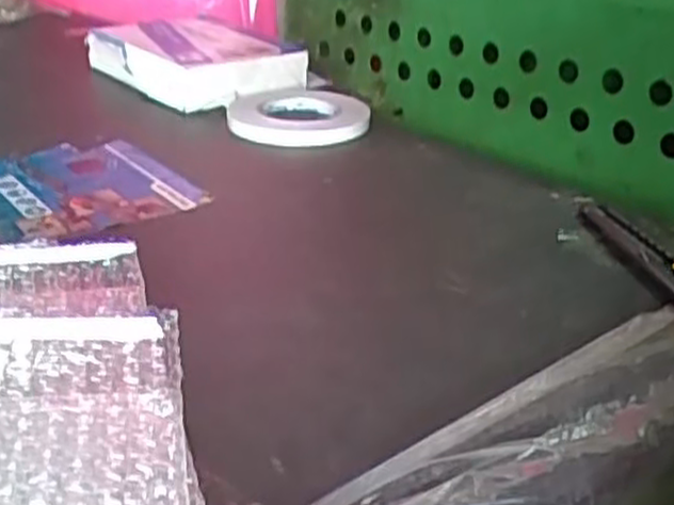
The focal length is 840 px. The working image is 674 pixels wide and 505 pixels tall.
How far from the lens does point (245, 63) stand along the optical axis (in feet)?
2.699

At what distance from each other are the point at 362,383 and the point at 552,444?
3.79 inches

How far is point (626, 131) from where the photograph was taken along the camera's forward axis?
0.826 m

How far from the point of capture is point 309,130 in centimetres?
75.5

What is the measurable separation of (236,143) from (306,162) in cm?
7.7

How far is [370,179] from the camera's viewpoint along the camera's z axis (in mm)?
684

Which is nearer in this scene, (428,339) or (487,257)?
(428,339)

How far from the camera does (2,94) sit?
0.916m

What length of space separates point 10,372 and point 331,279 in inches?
8.70

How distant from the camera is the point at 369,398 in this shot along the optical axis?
407 millimetres

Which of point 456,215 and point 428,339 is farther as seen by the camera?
point 456,215

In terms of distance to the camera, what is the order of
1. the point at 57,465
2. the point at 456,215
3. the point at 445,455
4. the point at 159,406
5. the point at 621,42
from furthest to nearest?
1. the point at 621,42
2. the point at 456,215
3. the point at 445,455
4. the point at 159,406
5. the point at 57,465

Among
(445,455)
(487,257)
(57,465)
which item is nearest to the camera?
(57,465)

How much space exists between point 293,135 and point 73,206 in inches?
8.81

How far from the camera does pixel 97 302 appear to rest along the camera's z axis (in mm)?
412

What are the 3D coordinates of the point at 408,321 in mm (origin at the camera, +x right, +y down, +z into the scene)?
(41, 39, 480)

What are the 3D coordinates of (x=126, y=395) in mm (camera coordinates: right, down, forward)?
(-83, 57, 331)

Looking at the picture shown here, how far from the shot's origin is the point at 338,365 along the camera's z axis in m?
0.428

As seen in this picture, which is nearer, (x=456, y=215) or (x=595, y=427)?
(x=595, y=427)

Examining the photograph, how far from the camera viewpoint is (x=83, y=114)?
2.899 feet

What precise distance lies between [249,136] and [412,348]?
0.359m

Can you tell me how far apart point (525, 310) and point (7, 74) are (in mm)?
661

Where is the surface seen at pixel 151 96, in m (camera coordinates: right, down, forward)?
(-0.185, -0.156, 0.837)
